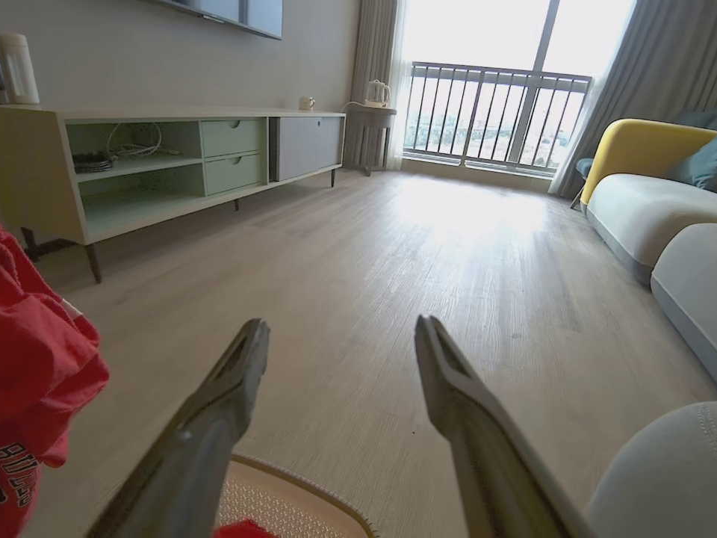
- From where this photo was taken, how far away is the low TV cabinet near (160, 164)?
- Approximately 1.242 m
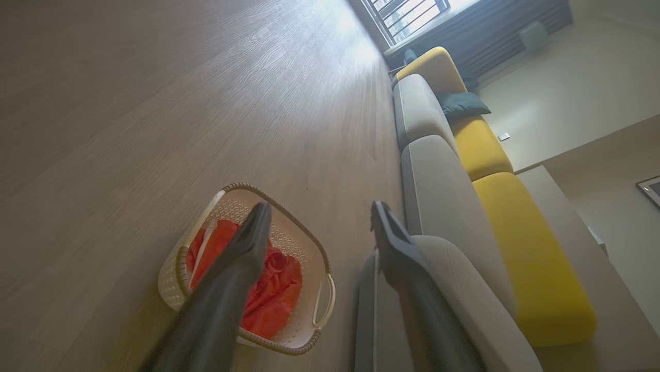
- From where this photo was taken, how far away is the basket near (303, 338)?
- Approximately 0.443 m
